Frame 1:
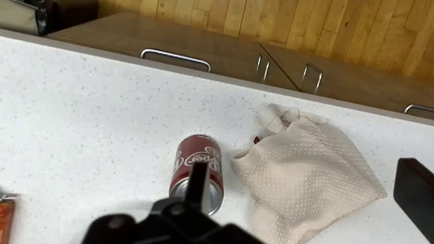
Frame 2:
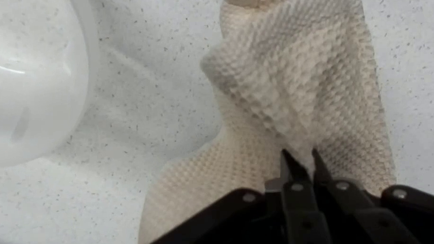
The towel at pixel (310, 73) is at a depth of sixteen centimetres.
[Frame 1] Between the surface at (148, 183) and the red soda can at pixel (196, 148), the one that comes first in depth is the red soda can at pixel (196, 148).
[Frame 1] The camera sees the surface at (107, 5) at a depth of one hundred twenty-two centimetres.
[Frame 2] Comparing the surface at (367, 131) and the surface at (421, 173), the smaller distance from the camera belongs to the surface at (367, 131).
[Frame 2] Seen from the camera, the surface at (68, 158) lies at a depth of thirty-eight centimetres.
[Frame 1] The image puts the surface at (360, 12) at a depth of one hundred twenty-two centimetres.
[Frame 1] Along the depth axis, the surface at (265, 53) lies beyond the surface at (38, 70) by fifty-seven centimetres.
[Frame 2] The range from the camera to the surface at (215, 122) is thirty-six centimetres.
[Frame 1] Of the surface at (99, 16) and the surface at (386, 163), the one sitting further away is the surface at (99, 16).
